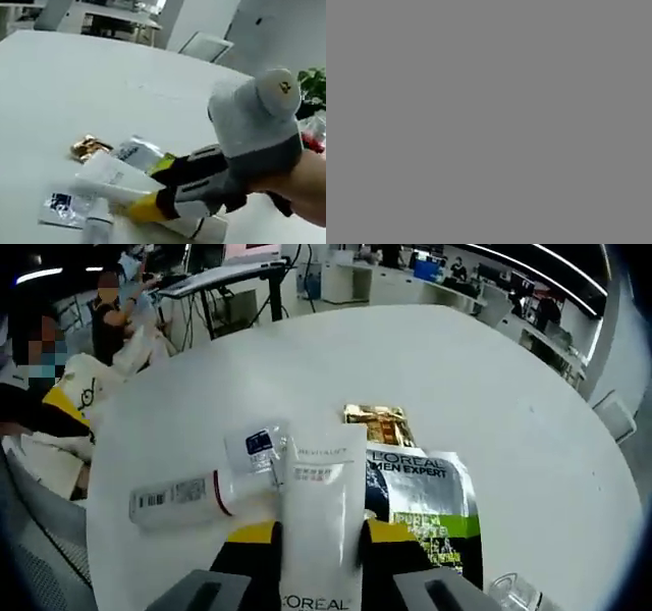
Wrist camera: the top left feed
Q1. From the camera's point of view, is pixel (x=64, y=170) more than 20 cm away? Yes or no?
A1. Yes.

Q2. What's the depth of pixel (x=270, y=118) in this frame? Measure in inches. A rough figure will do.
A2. I'd say 6 in.

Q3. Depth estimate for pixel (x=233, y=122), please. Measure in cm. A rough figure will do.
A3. Somewhere near 17 cm.

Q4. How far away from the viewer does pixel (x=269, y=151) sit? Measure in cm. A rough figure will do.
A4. That's 16 cm.

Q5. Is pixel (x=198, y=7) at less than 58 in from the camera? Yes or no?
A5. No.

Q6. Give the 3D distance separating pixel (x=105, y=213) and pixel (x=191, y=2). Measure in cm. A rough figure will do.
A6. ~292 cm

